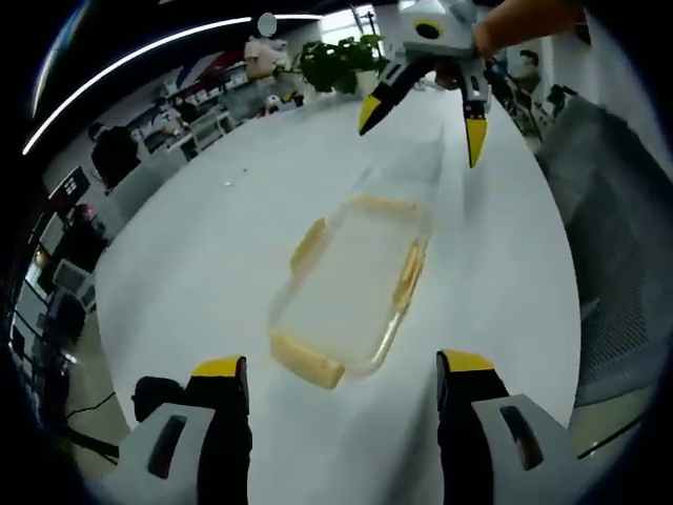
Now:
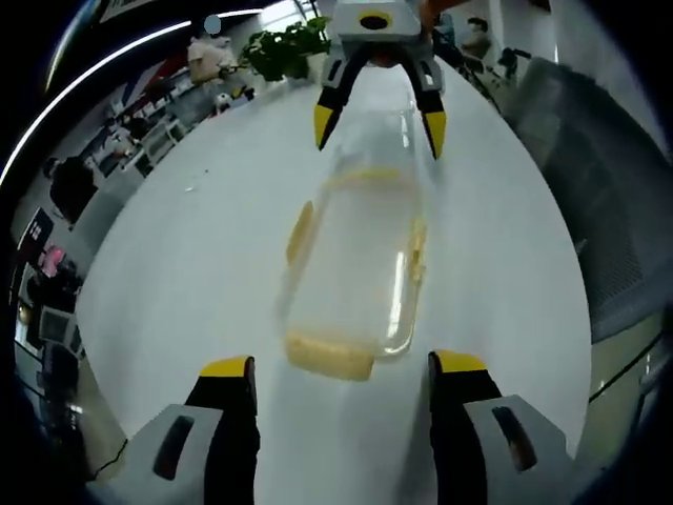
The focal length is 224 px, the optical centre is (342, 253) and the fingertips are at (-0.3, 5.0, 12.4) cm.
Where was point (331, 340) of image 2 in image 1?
[312, 345]
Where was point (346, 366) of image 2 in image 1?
[318, 372]
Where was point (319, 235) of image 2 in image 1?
[326, 250]
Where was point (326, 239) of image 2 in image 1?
[332, 255]
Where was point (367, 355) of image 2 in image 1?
[339, 364]
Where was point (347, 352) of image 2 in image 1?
[322, 359]
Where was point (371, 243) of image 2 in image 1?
[370, 266]
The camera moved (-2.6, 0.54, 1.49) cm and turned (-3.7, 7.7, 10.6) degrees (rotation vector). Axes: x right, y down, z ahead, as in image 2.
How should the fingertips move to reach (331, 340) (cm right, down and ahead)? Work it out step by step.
In image 1: (312, 345)
Lens distortion: small
Corrected for the turn = (312, 345) rotated by (3.7, -7.7, -10.6) degrees = (298, 337)
Shift in x = 298 - 331 = -33 px
Pixels from centre = 298 - 342 = -44 px
Depth = (focal length * move right - pixels from centre * move ahead) / shift = (224 * (-2.6) - (-44) * 1.49) / (-33) = (-582.4 - (-65.56)) / (-33) = -516.84 / (-33) = 15.7 cm
Right of the camera: about -0.7 cm
Down from the camera: about 6.4 cm
From the fingertips = (right, down, depth) - fingertips = (-0.7, 6.4, 15.7) - (-0.3, 5.0, 12.4) = (-0.4, 1.4, 3.3) cm
Would closing now pinch that exact spot? no
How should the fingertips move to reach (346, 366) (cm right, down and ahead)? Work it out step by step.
In image 1: (318, 372)
Lens distortion: noticeable, but triangulation still works here
Corrected for the turn = (318, 372) rotated by (3.7, -7.7, -10.6) degrees = (309, 361)
Shift in x = 309 - 346 = -37 px
Pixels from centre = 309 - 342 = -33 px
Depth = (focal length * move right - pixels from centre * move ahead) / shift = (224 * (-2.6) - (-33) * 1.49) / (-37) = (-582.4 - (-49.17)) / (-37) = -533.23 / (-37) = 14.4 cm
Right of the camera: about 0.3 cm
Down from the camera: about 8.0 cm
From the fingertips = (right, down, depth) - fingertips = (0.3, 8.0, 14.4) - (-0.3, 5.0, 12.4) = (0.6, 3.0, 2.0) cm
Would closing now pinch that exact spot? no
